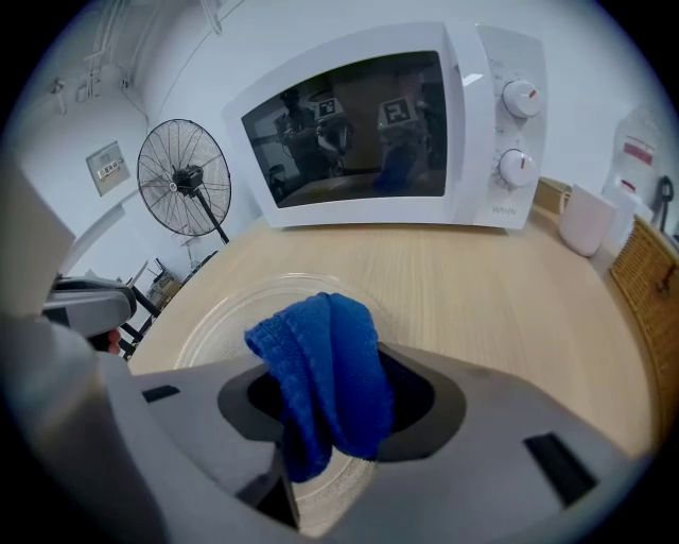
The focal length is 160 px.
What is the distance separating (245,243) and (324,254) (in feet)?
0.737

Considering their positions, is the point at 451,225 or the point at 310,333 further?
the point at 451,225

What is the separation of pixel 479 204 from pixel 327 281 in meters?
0.209

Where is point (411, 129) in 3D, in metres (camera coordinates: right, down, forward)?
(0.074, -0.148, 0.134)

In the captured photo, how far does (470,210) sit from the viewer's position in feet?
0.543

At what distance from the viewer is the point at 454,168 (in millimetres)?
143

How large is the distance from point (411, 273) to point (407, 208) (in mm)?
92

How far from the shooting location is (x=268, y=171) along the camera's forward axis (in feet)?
0.749

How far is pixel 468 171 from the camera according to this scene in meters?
0.134

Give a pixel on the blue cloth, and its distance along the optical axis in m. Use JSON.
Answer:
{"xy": [317, 373], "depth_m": 0.067}

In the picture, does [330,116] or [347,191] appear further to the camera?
[347,191]

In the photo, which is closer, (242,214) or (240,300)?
(240,300)

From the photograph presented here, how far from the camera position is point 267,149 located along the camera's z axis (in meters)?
0.200

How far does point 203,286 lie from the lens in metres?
0.250

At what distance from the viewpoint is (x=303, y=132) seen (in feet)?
0.562

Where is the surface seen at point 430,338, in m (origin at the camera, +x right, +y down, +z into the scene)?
(0.071, 0.058, 0.114)

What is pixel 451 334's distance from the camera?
0.112 m

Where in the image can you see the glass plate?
(219, 312)

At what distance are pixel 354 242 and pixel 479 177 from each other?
0.178 metres
